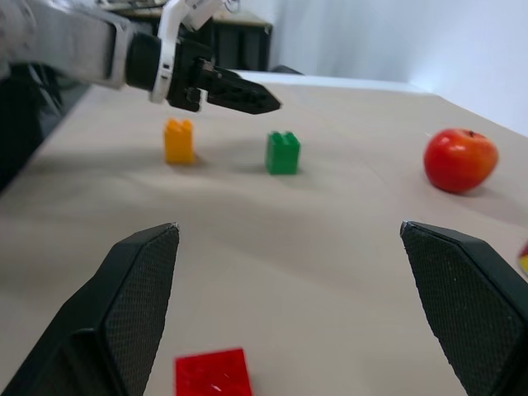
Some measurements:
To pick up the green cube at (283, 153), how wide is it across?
Roughly 0.036 m
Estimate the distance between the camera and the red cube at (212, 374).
Roughly 0.143 m
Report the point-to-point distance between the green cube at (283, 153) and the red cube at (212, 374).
Roughly 0.250 m
